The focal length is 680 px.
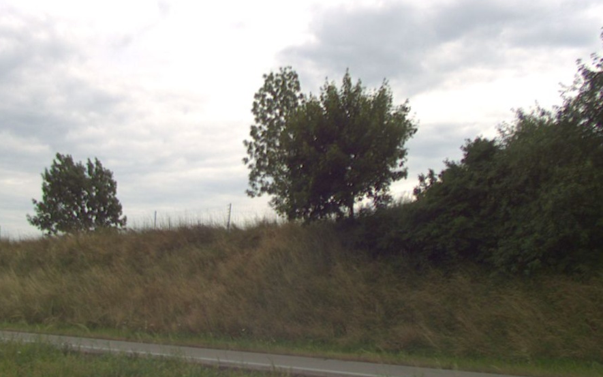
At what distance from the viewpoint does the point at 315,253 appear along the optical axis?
2655 cm

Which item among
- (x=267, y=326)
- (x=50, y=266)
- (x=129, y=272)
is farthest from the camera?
(x=50, y=266)

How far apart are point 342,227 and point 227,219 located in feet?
26.8

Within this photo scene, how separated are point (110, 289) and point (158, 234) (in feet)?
19.0

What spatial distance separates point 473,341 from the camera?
19.2 meters

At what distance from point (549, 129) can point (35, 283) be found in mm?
24366

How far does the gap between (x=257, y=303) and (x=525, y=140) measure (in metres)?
10.2

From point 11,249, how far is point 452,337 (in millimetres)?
31486

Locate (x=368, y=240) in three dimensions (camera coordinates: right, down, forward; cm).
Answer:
(237, 189, 2544)

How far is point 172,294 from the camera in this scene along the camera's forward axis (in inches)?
1078

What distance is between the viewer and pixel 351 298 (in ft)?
75.7

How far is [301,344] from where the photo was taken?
69.5ft

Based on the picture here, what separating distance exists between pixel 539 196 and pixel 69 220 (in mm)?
30367

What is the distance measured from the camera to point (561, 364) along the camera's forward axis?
674 inches

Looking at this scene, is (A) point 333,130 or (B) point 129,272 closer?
(A) point 333,130

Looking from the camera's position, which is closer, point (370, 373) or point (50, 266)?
point (370, 373)

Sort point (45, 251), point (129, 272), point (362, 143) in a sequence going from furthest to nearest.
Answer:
1. point (45, 251)
2. point (129, 272)
3. point (362, 143)

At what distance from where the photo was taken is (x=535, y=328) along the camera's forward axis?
61.7 ft

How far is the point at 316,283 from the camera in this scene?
2393cm

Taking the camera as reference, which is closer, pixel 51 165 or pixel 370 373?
pixel 370 373

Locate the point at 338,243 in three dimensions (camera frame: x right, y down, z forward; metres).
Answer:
(1.34, 2.08, 26.56)

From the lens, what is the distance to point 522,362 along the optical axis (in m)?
15.1

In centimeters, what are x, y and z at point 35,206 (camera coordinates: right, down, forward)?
(-1798, 106, 4410)
